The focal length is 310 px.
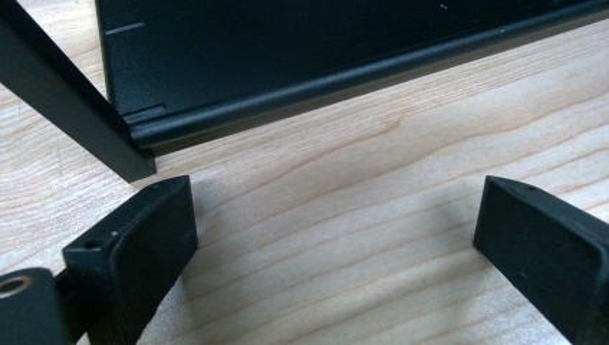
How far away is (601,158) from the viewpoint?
13.0 cm

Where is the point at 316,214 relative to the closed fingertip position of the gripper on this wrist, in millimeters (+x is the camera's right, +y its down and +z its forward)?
(-5, 9, 10)

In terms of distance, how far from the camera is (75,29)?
0.514 feet

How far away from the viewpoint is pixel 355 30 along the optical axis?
143mm

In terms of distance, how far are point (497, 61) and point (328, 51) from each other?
8.6cm

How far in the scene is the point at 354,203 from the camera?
0.412 feet

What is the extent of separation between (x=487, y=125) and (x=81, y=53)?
0.193 metres

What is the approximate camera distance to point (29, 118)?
0.138 meters

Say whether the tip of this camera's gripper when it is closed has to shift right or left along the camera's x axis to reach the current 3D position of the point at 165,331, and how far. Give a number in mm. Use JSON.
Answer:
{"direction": "left", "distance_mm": 54}

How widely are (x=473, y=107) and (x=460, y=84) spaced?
0.044 feet

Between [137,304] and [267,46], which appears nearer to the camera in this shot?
[137,304]

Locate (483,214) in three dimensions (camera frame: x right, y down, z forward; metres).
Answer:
(0.052, 0.012, 0.091)

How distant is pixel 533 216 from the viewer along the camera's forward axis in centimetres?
7.2

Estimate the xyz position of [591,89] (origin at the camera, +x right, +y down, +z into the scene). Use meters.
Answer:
(0.134, -0.039, 0.145)

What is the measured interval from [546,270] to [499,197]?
2.0cm

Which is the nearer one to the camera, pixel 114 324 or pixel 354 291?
pixel 114 324

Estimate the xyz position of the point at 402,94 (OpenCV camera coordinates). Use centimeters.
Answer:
(4.6, -3.7, 14.6)

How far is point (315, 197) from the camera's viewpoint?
0.125 metres

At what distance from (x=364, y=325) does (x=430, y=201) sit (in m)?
0.054

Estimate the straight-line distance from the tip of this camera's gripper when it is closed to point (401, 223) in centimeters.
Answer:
3.2

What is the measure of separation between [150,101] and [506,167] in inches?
5.90

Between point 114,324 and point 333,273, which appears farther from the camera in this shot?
point 333,273

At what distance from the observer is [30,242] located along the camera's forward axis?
119mm

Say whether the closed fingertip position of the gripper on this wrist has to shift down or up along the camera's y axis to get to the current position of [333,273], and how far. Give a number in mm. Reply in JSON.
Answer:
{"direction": "down", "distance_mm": 30}

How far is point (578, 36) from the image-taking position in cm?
15.8
